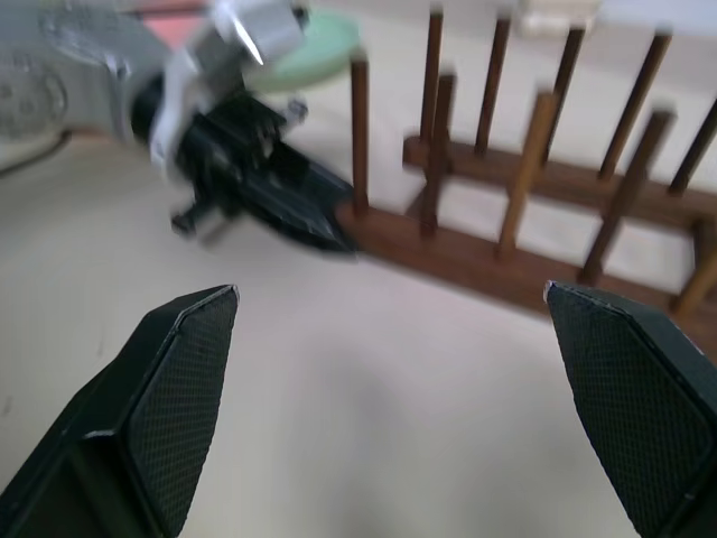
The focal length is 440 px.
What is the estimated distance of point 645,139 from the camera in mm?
161

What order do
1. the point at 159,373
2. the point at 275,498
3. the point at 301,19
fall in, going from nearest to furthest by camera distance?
the point at 159,373
the point at 275,498
the point at 301,19

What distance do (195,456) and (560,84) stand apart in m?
0.255

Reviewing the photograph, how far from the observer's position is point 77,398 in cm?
6.2

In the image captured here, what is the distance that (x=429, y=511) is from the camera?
139 mm

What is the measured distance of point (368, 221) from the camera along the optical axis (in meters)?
0.230

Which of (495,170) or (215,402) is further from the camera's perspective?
(495,170)

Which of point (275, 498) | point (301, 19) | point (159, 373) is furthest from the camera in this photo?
point (301, 19)

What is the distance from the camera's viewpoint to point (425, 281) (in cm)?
21.8

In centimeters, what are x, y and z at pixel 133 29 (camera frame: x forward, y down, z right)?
(23.6, -12.9, -11.8)

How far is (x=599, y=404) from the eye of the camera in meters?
0.081

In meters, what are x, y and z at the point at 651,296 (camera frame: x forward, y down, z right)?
(0.200, 0.013, 0.137)

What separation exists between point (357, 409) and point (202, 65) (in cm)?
16.2

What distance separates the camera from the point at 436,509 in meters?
0.139

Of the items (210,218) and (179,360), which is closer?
(179,360)

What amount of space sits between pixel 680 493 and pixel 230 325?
85mm

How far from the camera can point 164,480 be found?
0.065 meters

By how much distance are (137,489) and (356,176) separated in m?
0.189

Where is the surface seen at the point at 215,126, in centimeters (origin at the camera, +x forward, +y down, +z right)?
(22.4, -7.2, -7.0)

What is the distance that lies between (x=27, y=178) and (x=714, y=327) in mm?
396

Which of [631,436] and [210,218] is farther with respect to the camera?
[210,218]

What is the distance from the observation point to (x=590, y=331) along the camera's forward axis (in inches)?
3.33

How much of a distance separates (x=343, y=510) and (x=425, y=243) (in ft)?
0.406
